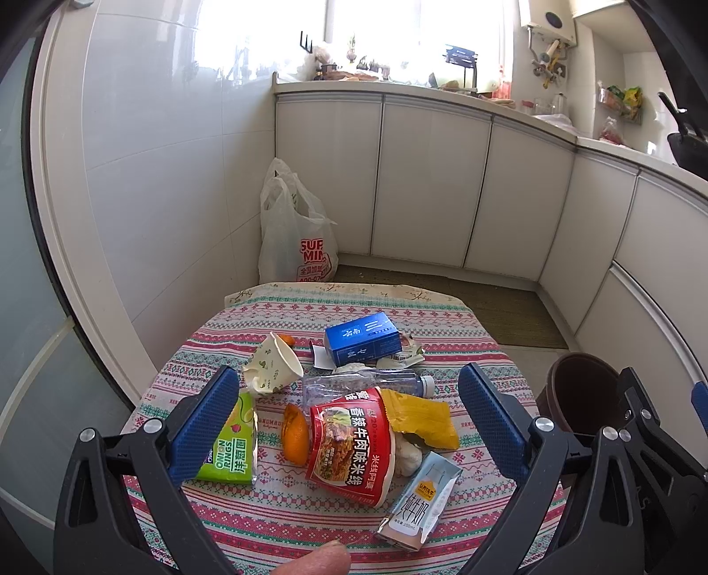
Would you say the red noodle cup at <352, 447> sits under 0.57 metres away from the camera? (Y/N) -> Y
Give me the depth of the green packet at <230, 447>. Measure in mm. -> 271
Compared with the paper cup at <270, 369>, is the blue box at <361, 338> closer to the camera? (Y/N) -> N
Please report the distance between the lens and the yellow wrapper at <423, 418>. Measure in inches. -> 11.0
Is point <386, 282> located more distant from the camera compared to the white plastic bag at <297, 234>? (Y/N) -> Y
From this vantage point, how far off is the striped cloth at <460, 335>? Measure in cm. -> 48.7
